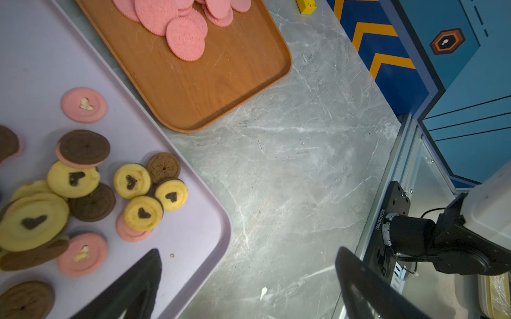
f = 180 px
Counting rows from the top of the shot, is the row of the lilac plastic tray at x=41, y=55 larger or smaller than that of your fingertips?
The row number is smaller for the lilac plastic tray at x=41, y=55.

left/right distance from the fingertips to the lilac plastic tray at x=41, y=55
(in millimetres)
Around 181 mm to the left.

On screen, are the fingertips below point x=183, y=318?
No.

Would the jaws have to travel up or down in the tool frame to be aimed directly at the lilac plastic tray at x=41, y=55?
You'd move up.

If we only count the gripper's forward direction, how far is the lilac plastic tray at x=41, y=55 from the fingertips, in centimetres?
11.3 cm forward.

